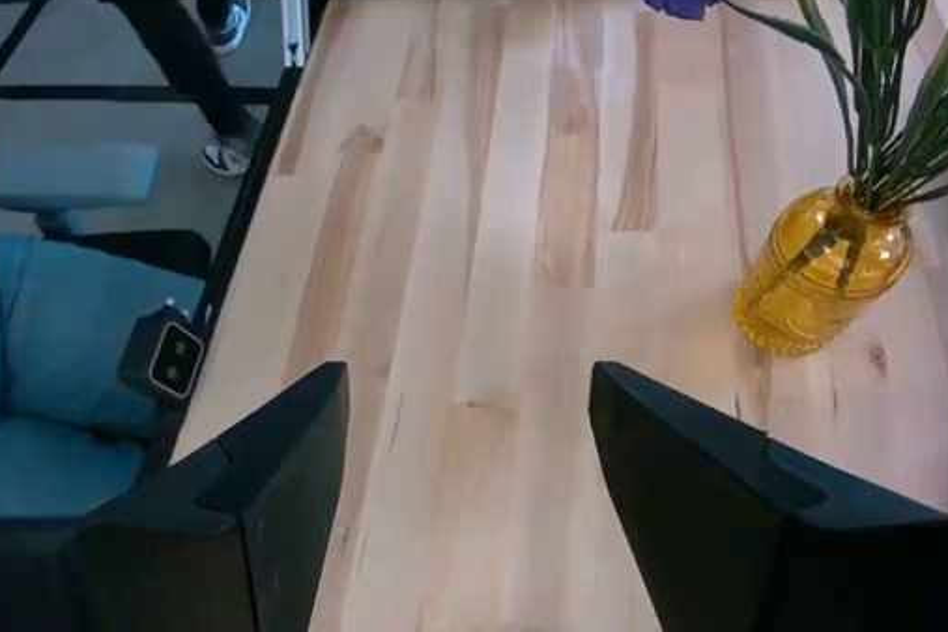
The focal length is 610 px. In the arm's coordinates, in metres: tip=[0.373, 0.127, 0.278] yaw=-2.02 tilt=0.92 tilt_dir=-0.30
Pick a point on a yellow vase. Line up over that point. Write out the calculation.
Yellow vase: at (831, 264)
Going straight down, the gripper lands at: (541, 577)
Error right in the image ≈ 0.162 m
Error up in the image ≈ 0.130 m
Image right, in the arm's axes = (cos(yaw), sin(yaw)) = (cos(-2.02), sin(-2.02)) = (-0.434, -0.901)
Image up, in the arm's axes = (-sin(yaw), cos(yaw)) = (0.901, -0.434)
Move = error right * image right + error up * image up = 0.162 * (-0.434, -0.901) + 0.130 * (0.901, -0.434) = (0.047, -0.202) m
Target = tip + move = (0.373, 0.127) + (0.047, -0.202) = (0.420, -0.075) m
Length of the move = sqrt(0.047^2 + (-0.202)^2) = 0.207 m
Lined up before moving (within 0.02 m)? 0.207 >= 0.02, so no
